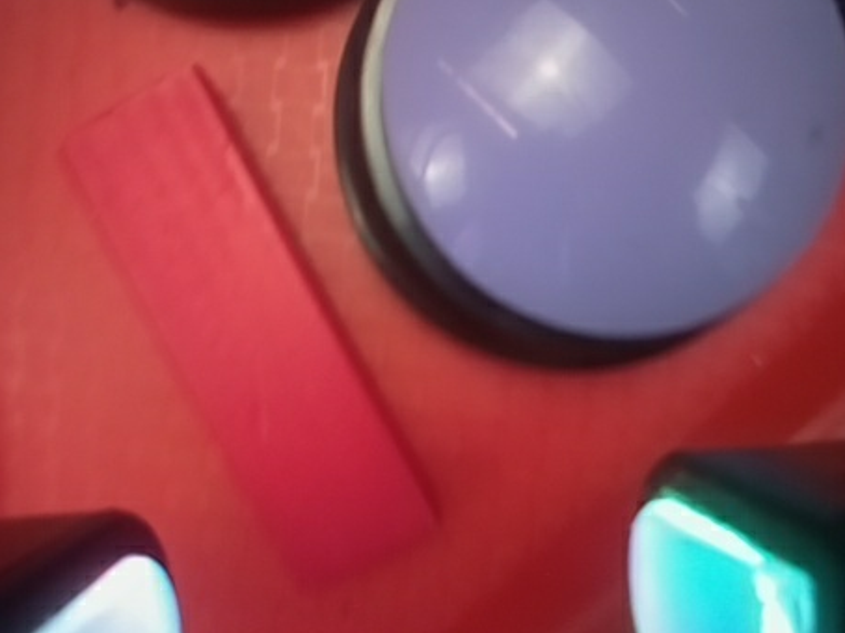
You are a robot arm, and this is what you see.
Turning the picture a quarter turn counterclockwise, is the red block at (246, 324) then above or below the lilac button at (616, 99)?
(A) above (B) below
(B) below
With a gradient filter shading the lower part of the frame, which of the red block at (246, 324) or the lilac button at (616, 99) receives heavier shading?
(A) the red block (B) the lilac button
(A) the red block
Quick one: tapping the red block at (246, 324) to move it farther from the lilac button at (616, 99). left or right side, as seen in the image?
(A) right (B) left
(A) right
